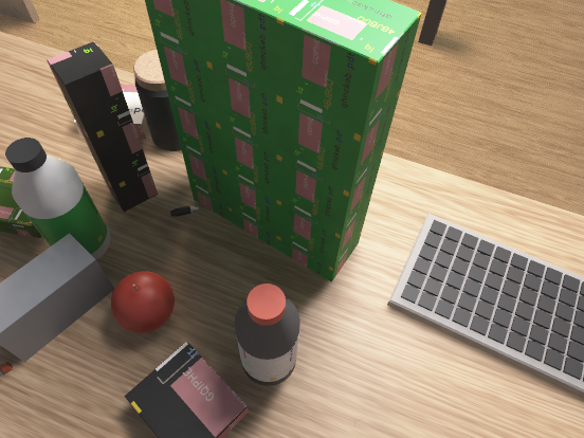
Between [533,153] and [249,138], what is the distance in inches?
61.24

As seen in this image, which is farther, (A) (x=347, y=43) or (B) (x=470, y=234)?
(B) (x=470, y=234)

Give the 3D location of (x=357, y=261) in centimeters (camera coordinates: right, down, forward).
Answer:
(7.5, 4.9, 56.1)

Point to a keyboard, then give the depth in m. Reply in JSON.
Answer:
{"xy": [519, 310], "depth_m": 0.515}

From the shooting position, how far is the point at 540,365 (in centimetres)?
48.6

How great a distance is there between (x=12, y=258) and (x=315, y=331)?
353 millimetres

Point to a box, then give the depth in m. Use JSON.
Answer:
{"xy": [281, 98], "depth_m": 0.370}

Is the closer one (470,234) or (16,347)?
(16,347)

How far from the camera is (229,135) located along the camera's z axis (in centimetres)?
45.0

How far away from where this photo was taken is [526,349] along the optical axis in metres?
0.493

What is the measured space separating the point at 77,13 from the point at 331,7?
2.123m

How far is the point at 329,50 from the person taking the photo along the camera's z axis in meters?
0.310

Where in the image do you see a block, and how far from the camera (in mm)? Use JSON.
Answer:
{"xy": [42, 298], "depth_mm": 454}

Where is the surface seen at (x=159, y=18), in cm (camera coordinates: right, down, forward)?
(-10.5, -15.8, 38.6)

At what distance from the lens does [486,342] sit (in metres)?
0.498

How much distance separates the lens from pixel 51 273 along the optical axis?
0.469 metres

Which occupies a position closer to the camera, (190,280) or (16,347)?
(16,347)

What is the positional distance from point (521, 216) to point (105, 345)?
503 mm

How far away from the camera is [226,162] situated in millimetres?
487

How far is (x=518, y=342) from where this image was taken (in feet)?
1.625

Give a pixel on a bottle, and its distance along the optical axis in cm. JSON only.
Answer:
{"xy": [55, 198], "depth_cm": 45.7}
